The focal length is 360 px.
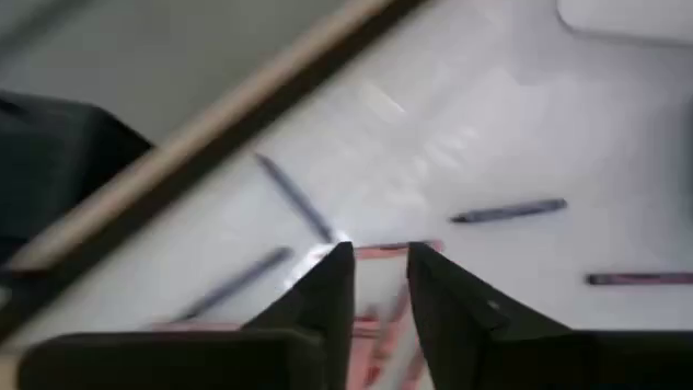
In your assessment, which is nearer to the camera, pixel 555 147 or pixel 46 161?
pixel 555 147

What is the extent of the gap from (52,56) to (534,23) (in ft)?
5.049

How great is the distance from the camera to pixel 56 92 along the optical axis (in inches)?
46.97

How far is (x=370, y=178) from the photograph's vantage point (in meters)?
0.287

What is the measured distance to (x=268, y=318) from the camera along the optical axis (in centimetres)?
6.3

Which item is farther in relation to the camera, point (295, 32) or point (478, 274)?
point (295, 32)

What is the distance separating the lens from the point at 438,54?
319 mm

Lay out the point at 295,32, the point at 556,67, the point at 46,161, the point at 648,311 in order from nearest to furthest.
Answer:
the point at 648,311 < the point at 556,67 < the point at 46,161 < the point at 295,32

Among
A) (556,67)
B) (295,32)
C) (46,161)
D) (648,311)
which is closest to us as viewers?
(648,311)

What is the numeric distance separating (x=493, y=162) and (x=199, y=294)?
25.2 centimetres

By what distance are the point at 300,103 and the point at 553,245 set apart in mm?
234

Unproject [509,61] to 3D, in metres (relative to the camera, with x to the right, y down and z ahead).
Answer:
(0.146, -0.119, 0.317)

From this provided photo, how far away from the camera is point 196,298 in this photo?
26.2 cm

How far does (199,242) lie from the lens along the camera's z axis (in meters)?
0.273

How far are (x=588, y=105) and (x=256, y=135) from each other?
0.287m

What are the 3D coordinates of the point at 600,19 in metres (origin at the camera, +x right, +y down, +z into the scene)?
(0.232, -0.161, 0.322)

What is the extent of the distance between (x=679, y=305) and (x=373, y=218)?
0.778 feet

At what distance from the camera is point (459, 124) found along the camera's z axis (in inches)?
11.81

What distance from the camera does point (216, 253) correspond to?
0.271 m

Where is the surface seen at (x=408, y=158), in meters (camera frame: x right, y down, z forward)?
(0.051, -0.030, 0.292)

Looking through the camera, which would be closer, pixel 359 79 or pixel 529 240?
pixel 529 240

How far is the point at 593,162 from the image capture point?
0.957ft

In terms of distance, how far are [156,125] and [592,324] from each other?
125.4 cm
